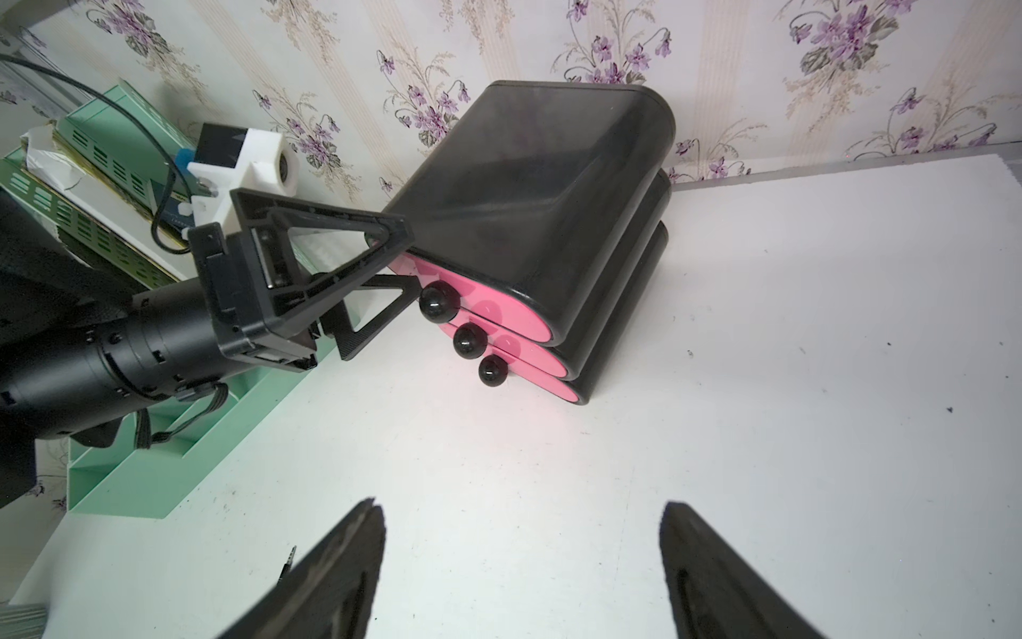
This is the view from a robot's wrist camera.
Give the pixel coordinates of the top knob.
[437, 302]
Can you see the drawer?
yes
